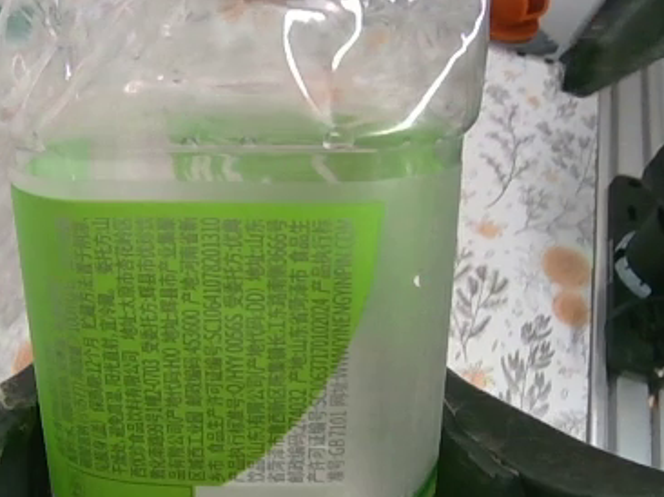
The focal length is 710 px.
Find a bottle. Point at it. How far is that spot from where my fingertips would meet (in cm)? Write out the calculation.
Where the fingertips would meet: pixel (242, 338), depth ≈ 14.9 cm
Bottle: pixel (245, 24), depth ≈ 6.8 cm
Ahead = object depth - fingertip depth = 6.8 - 14.9 = -8.1 cm
Right of the fingertips ≈ 0.0 cm
Down from the fingertips ≈ -4.0 cm
Distance = sqrt(ahead^2 + right^2 + down^2) = sqrt((-8.1)^2 + 0.0^2 + (-4.0)^2) = 9.0 cm
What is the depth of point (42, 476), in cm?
9.6
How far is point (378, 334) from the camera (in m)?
0.072
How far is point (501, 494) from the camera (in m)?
0.067
